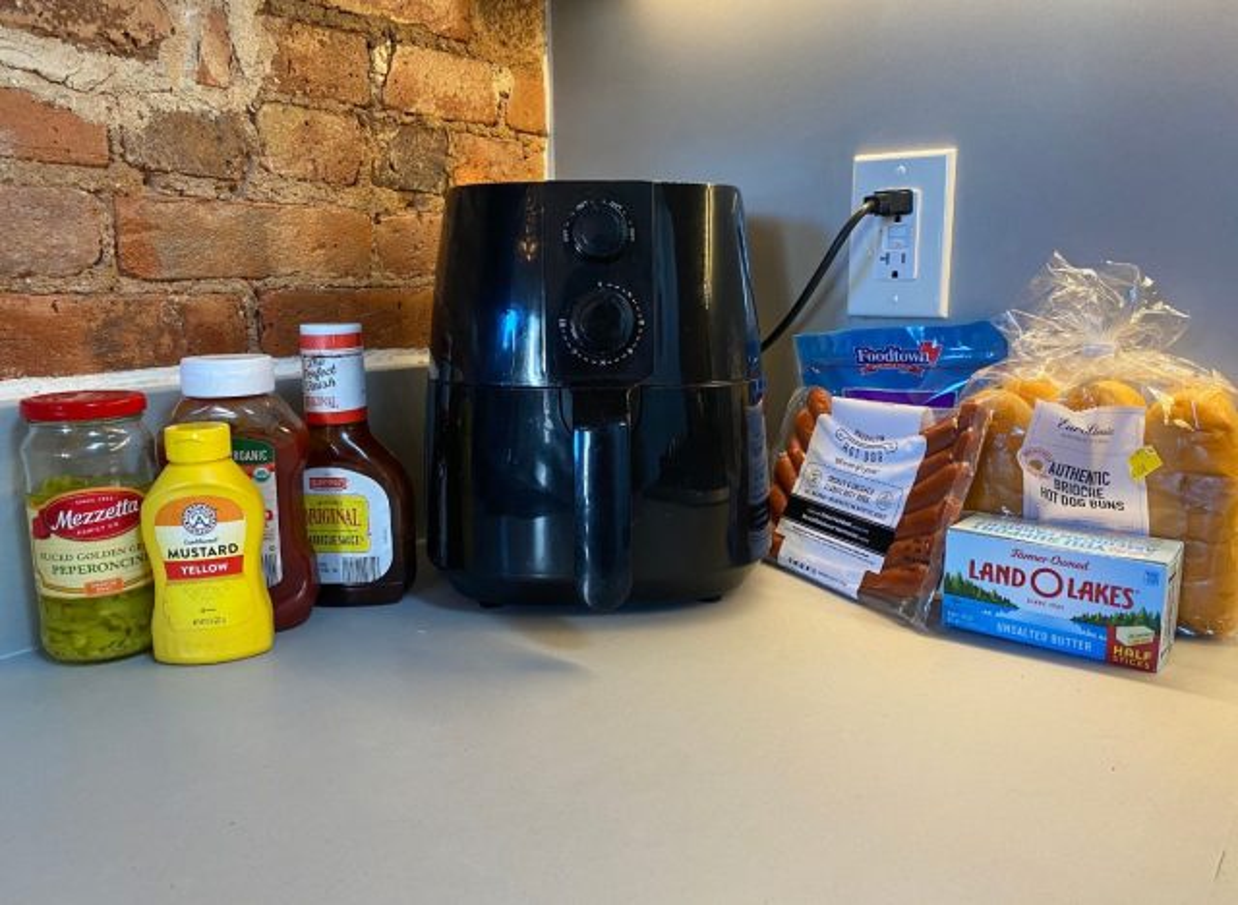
longest dimension the yellow mustard bottle at (206,552)
In millimetres, please. Tell me briefly.
Answer: close to 156 millimeters
From the image, estimate how long the glass jar of peperoncini really is. In millimetres, please. Tell me briefly.
Answer: 175 millimeters.
Actual length of the red brick at (238,238), please. In millimetres, please. Tell me briefly.
Answer: It's 185 millimeters long.
The yellow mustard bottle at (206,552) width, in millimetres? Tell me briefly.
Answer: My estimate is 72 millimeters.
What's the camera's distance to the red brick at (238,238), in millimetres? Tell me briefly.
Answer: Approximately 1169 millimeters.
How wide should I open the fingers to get around the glass jar of peperoncini, in millimetres? Tell me briefly.
Answer: Looks like 73 millimeters.
Is the air fryer more than 96 millimeters wide, edge to edge? Answer yes or no.
Answer: Yes
